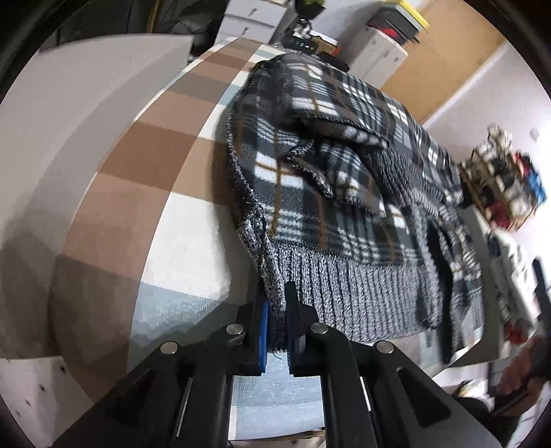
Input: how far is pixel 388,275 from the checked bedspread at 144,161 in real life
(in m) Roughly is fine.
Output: 0.18 m.
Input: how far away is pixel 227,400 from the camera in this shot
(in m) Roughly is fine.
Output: 0.04 m.
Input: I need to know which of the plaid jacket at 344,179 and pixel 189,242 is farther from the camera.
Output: The plaid jacket at 344,179.
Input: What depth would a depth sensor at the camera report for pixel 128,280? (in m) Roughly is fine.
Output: 0.08 m.
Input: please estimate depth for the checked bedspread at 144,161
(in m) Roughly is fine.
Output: 0.11 m.
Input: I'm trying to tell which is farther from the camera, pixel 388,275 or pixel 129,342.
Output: Pixel 388,275.
